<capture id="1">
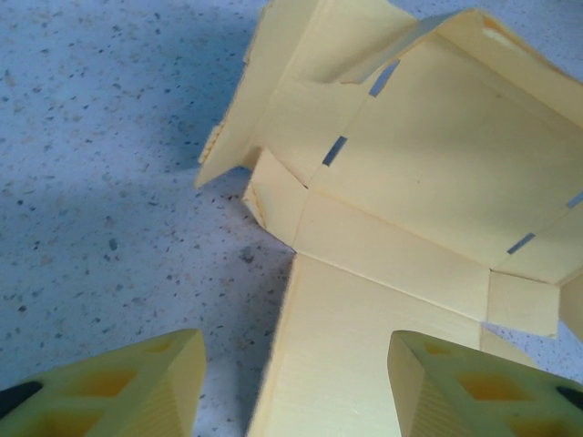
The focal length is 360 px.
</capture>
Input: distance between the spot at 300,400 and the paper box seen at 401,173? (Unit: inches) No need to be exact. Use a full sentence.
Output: As the crow flies, the spot at 300,400 to the paper box seen at 401,173 is 5 inches.
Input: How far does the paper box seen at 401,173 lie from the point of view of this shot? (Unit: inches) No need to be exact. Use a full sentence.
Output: The camera sees the paper box seen at 401,173 at a depth of 8 inches.
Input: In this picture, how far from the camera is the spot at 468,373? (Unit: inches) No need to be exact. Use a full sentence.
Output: The spot at 468,373 is at a depth of 3 inches.
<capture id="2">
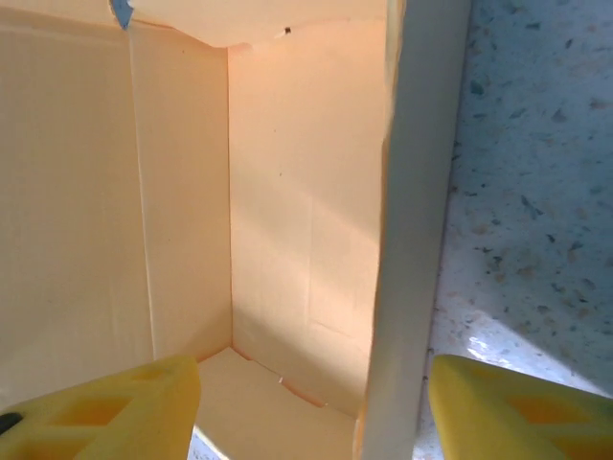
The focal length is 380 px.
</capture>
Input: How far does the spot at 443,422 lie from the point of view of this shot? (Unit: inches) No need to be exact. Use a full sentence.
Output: The scene depth at the spot at 443,422 is 3 inches.
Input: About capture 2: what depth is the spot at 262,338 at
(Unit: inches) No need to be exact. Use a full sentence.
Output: The z-distance from the camera to the spot at 262,338 is 7 inches.
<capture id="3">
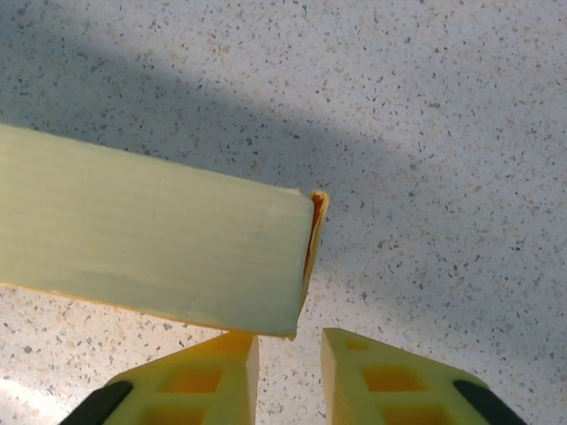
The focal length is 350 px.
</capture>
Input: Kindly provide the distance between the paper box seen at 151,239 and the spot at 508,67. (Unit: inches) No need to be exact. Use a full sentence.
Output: The 3D distance between the paper box seen at 151,239 and the spot at 508,67 comes to 10 inches.
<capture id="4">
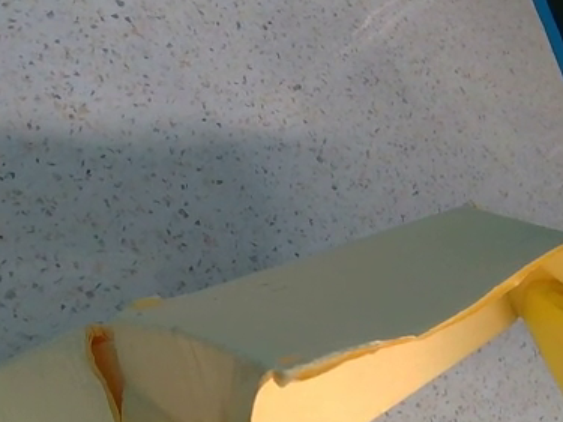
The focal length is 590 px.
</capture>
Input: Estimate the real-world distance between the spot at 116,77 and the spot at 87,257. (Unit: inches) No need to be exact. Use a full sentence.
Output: The distance separating the spot at 116,77 and the spot at 87,257 is roughly 3 inches.
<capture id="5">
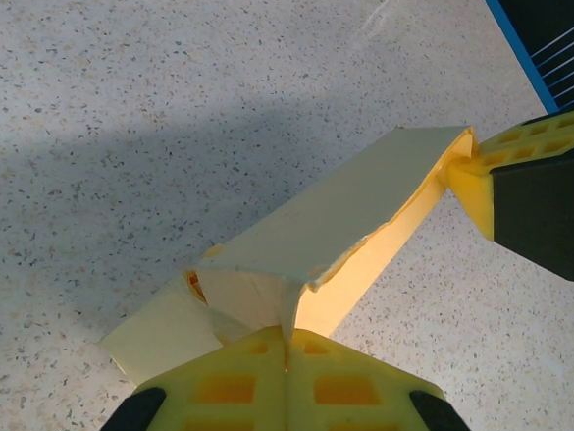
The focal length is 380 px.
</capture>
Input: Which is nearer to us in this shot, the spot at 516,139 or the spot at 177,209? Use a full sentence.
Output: Of the spot at 516,139 and the spot at 177,209, the lower depth value goes to the spot at 516,139.
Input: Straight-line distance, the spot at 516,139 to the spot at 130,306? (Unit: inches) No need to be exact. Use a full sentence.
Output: From the spot at 516,139 to the spot at 130,306 it is 8 inches.
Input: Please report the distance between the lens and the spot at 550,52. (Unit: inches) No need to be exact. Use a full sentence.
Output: In this image, the depth of the spot at 550,52 is roughly 22 inches.
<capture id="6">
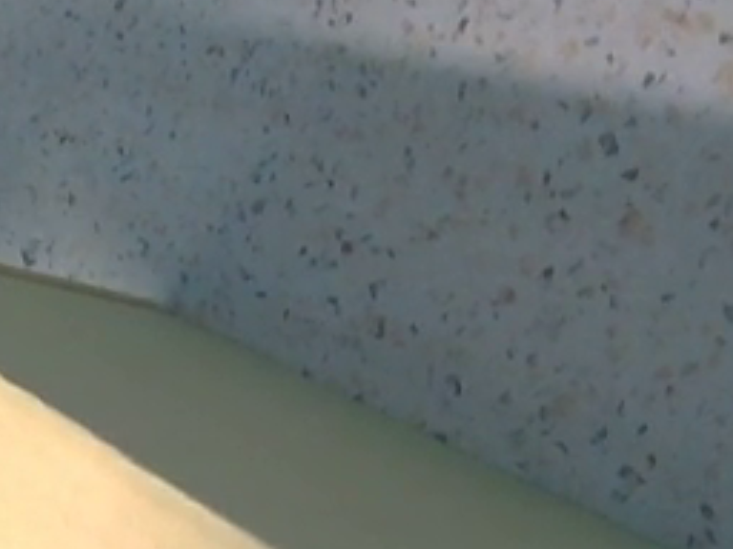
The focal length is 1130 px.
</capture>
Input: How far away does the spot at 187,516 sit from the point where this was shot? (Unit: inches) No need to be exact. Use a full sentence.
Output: In camera coordinates, the spot at 187,516 has a depth of 4 inches.
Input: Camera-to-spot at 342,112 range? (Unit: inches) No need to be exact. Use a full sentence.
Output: The spot at 342,112 has a depth from the camera of 10 inches.
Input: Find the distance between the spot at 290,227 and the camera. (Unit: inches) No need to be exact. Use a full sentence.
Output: The scene depth at the spot at 290,227 is 10 inches.
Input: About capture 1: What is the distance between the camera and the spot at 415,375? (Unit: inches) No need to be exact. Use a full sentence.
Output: The distance from the camera to the spot at 415,375 is 3 inches.
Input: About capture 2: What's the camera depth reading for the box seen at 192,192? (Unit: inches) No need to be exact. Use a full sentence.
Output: Measured from the camera, the box seen at 192,192 is 6 inches away.
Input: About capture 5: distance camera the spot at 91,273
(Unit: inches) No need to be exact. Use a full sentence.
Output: The z-distance from the camera to the spot at 91,273 is 8 inches.
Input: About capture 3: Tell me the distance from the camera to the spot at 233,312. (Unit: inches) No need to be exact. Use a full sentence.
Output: The image puts the spot at 233,312 at a depth of 3 inches.
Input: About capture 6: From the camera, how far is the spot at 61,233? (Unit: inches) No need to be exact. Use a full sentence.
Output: Measured from the camera, the spot at 61,233 is 12 inches away.
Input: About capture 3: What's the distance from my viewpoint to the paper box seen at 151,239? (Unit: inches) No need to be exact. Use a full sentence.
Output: From the lens, the paper box seen at 151,239 is about 3 inches away.
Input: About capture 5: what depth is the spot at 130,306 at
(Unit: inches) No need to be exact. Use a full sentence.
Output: In camera coordinates, the spot at 130,306 has a depth of 8 inches.
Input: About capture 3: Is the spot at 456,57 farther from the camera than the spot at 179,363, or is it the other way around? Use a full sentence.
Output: Depth comparison of the spot at 456,57 and the spot at 179,363: the farther is the spot at 456,57.
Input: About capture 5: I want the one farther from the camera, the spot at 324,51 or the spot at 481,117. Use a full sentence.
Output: Comparing the spot at 324,51 with the spot at 481,117, the object at greater depth is the spot at 481,117.
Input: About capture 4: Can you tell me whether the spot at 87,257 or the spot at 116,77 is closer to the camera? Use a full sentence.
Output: From the camera's viewpoint, the closer of the spot at 87,257 and the spot at 116,77 is the spot at 87,257.
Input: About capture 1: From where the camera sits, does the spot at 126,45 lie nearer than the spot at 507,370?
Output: No
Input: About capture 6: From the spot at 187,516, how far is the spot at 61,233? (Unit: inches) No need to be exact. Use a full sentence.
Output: The spot at 187,516 and the spot at 61,233 sit about 8 inches from each other.
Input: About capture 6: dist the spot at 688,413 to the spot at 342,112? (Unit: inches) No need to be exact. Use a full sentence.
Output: The direct distance between the spot at 688,413 and the spot at 342,112 works out to 4 inches.
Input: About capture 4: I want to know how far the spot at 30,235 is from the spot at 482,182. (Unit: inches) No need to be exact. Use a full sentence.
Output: In the real scene, the spot at 30,235 and the spot at 482,182 are separated by 13 inches, point to point.
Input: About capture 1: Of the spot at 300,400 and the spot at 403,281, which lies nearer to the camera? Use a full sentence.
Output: From the camera's viewpoint, the closer of the spot at 300,400 and the spot at 403,281 is the spot at 300,400.
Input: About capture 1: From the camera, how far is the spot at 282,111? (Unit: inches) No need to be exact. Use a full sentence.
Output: The spot at 282,111 appears at a camera distance of 7 inches.
